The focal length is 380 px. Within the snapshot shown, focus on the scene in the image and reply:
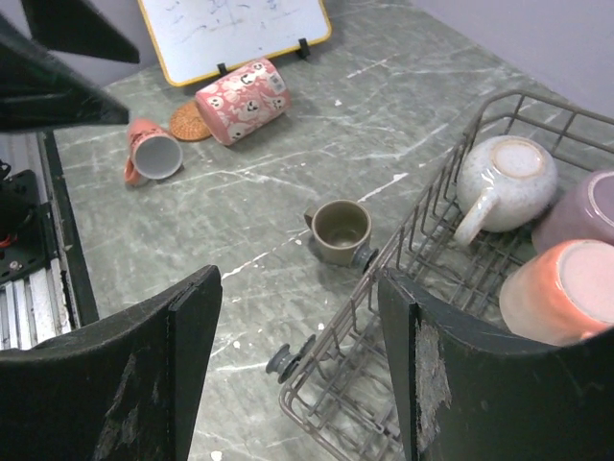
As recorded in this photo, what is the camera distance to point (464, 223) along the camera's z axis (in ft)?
1.261

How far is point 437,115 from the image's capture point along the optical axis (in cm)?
56.3

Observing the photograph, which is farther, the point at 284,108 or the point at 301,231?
the point at 284,108

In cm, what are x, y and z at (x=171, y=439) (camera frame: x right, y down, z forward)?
(-3.8, 5.7, 10.0)

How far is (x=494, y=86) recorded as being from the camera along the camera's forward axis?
0.581m

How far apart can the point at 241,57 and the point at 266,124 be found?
0.148m

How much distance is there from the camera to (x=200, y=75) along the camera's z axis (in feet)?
2.103

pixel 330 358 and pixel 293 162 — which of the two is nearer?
pixel 330 358

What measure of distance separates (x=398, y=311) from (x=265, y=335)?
12.75 inches

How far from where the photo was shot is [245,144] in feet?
1.902

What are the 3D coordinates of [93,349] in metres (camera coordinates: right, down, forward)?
(-0.038, 0.021, 0.065)

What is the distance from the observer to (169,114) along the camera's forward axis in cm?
64.3

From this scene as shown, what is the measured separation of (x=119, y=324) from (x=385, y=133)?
52.2 cm

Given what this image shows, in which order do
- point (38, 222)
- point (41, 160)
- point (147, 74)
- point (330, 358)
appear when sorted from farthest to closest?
1. point (147, 74)
2. point (41, 160)
3. point (38, 222)
4. point (330, 358)

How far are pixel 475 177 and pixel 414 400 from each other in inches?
13.12

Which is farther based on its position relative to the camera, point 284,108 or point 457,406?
point 284,108

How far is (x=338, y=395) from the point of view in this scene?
0.372 meters

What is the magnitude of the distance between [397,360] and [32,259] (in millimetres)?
557

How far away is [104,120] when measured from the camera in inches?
10.30

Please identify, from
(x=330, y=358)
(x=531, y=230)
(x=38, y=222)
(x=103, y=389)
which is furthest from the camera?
(x=38, y=222)

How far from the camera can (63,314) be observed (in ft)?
1.509

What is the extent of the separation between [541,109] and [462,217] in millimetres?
232

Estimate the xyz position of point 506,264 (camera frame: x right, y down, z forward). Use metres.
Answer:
(0.217, 0.042, 0.424)
